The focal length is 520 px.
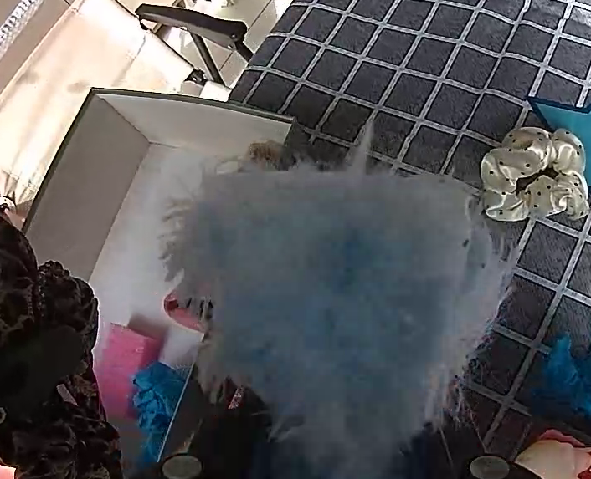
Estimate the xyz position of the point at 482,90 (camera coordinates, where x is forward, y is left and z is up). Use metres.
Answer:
(0.391, -0.152, 0.123)

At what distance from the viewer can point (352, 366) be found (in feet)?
0.265

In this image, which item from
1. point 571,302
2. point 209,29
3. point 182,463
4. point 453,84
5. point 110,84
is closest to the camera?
point 182,463

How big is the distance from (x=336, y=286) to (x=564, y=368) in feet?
0.836

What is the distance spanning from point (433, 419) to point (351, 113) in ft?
1.229

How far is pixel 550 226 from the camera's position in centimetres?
33.7

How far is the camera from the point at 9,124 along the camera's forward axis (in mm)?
771

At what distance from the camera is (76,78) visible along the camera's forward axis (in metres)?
0.810

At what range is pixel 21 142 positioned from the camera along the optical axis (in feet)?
2.594

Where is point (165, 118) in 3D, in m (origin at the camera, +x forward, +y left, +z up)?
(0.417, 0.110, 0.101)

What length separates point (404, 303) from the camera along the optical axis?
0.265 ft

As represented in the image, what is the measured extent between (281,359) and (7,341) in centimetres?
9.6

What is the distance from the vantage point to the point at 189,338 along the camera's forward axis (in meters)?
0.404

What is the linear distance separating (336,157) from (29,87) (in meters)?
0.635

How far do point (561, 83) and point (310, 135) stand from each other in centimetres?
21.7

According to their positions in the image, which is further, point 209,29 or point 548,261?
point 209,29

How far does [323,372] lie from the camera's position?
81 millimetres

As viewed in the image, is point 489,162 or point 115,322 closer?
point 489,162

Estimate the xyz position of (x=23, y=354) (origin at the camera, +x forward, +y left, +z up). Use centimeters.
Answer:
(13.2, 7.9, -3.3)

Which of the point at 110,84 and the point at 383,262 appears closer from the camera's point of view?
the point at 383,262

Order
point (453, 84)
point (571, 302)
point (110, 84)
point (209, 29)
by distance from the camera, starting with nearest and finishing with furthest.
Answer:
1. point (571, 302)
2. point (453, 84)
3. point (209, 29)
4. point (110, 84)

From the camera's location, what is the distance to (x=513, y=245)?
1.126 ft

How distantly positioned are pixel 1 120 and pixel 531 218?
814mm
